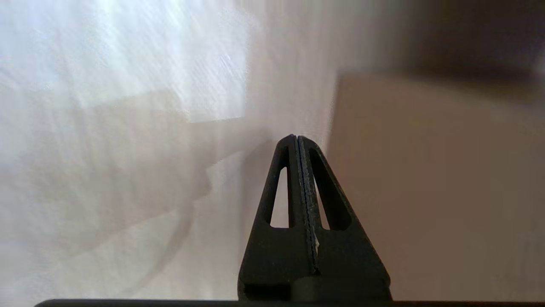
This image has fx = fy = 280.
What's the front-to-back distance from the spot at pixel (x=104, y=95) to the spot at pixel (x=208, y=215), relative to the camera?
by 43 millimetres
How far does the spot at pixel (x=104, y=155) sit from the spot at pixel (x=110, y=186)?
About 13 millimetres, straight-line.
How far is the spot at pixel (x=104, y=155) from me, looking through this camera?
Somewhere near 108 millimetres.
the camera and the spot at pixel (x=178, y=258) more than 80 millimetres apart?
yes
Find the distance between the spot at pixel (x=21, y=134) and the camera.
Somewhere near 93 millimetres.
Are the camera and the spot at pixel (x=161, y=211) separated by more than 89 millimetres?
yes
